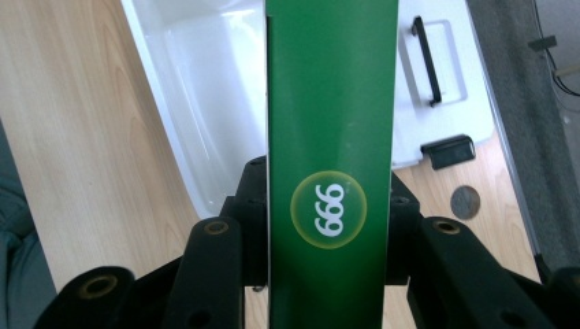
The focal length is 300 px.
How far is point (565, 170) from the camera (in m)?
1.248
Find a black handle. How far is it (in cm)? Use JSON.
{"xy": [417, 30], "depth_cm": 34.6}
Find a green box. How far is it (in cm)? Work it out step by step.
Pixel: (331, 37)
Endpoints: (268, 164), (390, 164)
Span in the image = 390 - 268 = 122 px
Actual span ≈ 2.7 cm
Depth = focal length * actual span / span in the image = 300 * 2.7 / 122 = 6.6 cm
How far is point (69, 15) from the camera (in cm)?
32.8
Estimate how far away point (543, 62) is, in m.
1.243
